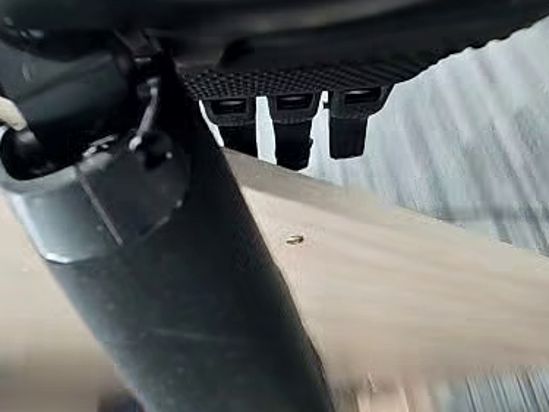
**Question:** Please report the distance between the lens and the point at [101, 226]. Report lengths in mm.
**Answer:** Roughly 48mm.

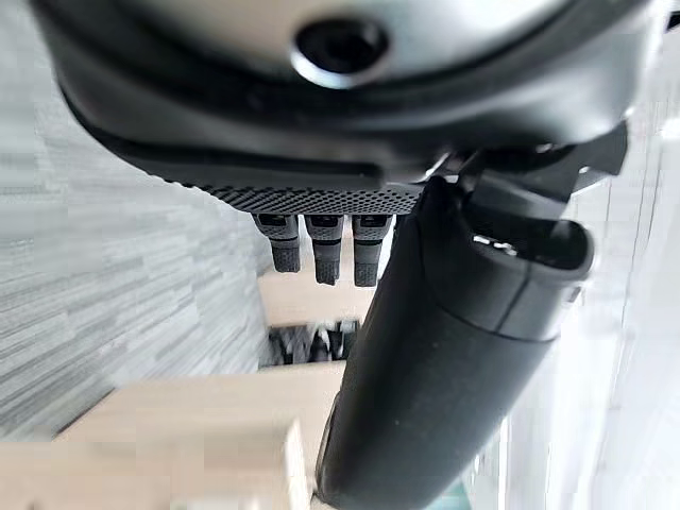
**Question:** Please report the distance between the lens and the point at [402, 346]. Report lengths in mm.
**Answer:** Roughly 62mm.

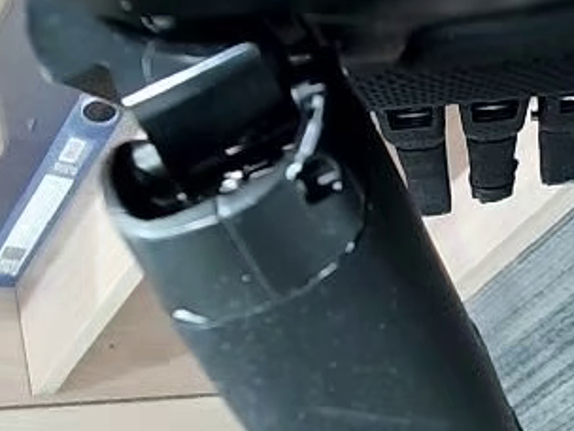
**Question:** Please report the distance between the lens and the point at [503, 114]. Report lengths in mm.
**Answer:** Roughly 116mm.

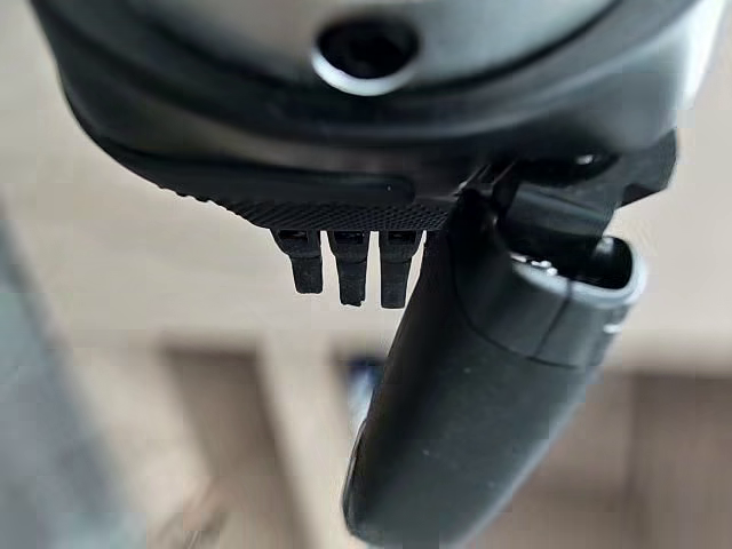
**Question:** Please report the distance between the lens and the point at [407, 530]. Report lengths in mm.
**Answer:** Roughly 76mm.

